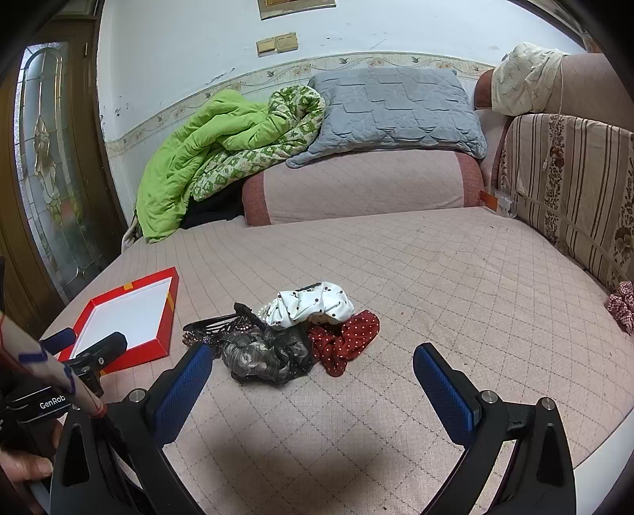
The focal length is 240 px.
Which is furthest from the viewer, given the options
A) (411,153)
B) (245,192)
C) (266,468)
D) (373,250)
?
(245,192)

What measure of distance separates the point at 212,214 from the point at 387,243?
2.011ft

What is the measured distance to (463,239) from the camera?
45.4 centimetres

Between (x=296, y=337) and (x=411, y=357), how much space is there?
12.9 cm

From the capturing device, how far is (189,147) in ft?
2.31

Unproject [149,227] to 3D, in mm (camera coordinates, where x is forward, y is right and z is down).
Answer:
(734, -594, -166)

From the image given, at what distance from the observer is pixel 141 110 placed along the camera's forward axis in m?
0.81

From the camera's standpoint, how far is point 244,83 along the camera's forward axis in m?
0.76

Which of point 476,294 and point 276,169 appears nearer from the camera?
point 476,294

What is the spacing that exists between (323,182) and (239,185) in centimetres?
29.1

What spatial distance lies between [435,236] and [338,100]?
519 millimetres

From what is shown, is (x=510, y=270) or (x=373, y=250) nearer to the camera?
(x=510, y=270)

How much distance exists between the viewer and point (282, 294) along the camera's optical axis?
24.8cm

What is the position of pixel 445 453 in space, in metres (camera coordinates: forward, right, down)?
(0.142, 0.112, 0.153)

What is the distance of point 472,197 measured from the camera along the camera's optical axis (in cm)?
61.8

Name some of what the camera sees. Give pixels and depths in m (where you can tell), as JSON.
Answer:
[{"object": "red scrunchie", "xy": [345, 343], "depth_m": 0.232}, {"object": "checked scrunchie", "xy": [622, 307]}, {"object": "red tray", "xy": [167, 317], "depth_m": 0.335}, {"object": "grey scrunchie", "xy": [266, 359], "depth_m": 0.199}, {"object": "striped cushion", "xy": [571, 186]}]

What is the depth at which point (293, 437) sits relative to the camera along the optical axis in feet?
0.60

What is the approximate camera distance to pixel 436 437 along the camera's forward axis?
0.514 feet
